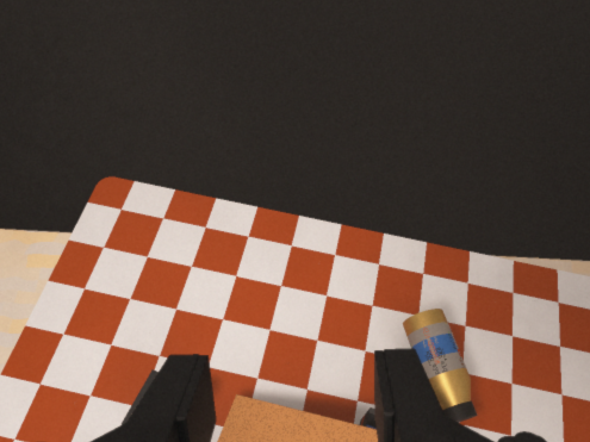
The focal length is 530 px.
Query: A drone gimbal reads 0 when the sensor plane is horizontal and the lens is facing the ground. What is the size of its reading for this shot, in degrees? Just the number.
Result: 30
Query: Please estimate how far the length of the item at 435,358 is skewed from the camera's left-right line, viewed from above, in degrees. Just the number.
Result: 76
